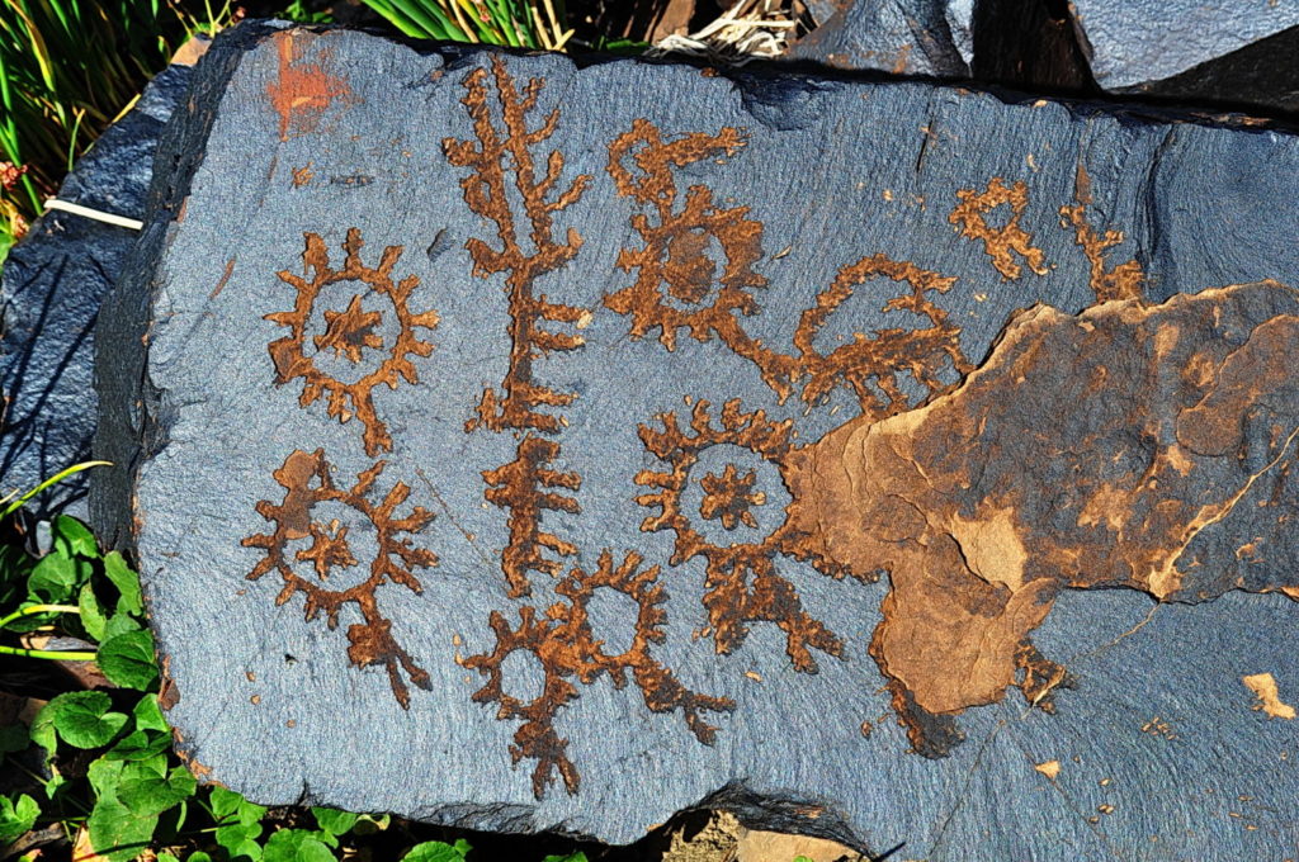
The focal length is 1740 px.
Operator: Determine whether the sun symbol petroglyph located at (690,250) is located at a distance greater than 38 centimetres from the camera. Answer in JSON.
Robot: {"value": true}
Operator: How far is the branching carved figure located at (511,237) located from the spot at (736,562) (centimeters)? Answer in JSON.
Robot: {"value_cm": 19.2}
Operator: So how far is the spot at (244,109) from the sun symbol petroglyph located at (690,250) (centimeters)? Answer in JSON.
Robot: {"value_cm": 23.6}
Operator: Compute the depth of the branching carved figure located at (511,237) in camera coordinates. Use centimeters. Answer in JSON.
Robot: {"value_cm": 84.7}
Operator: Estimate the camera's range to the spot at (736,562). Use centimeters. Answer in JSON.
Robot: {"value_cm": 81.6}
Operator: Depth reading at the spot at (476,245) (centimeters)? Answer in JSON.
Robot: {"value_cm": 84.5}
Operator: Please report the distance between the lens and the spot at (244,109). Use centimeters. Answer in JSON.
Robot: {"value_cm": 87.0}
